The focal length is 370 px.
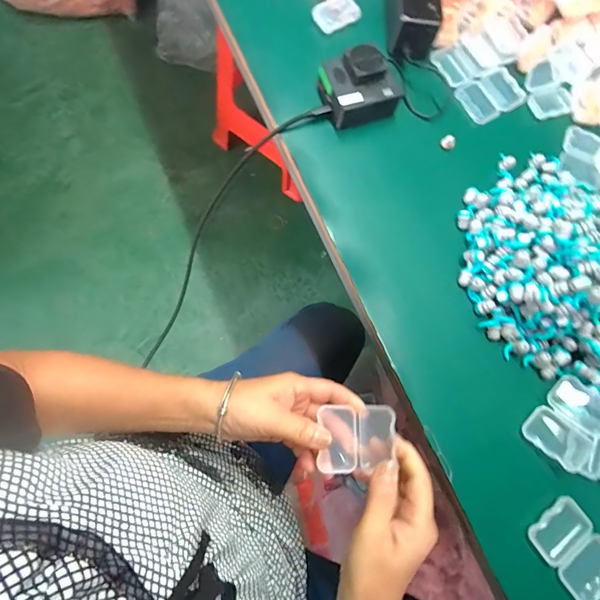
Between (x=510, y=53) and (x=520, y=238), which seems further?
(x=510, y=53)

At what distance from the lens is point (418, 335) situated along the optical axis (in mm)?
389

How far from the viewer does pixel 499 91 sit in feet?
1.538

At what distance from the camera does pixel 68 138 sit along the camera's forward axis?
120.4 centimetres

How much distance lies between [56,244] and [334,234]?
1.076 meters

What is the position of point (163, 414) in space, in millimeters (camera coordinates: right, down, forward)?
(-121, 102, 330)

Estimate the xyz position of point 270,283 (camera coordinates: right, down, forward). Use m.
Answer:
(-0.091, -0.050, 1.138)

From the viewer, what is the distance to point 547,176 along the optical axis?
1.443 feet

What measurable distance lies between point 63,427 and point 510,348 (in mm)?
438

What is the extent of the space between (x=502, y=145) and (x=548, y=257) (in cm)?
17.5

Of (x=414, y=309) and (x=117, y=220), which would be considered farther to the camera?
(x=117, y=220)

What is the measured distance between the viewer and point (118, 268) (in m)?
1.127

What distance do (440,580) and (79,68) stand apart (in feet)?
5.970

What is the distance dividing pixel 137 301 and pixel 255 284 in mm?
352

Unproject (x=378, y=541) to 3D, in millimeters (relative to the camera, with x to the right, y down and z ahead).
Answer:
(58, 178, 275)

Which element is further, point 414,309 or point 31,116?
point 31,116

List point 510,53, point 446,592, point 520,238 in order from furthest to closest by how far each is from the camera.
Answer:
1. point 446,592
2. point 510,53
3. point 520,238

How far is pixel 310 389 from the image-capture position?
334mm

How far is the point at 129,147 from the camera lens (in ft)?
3.993

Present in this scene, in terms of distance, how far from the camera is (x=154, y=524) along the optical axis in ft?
0.838

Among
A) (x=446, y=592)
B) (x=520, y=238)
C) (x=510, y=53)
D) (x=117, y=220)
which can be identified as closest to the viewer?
(x=520, y=238)

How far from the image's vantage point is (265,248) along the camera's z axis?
3.842ft

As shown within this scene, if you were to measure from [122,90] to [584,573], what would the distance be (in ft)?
5.166
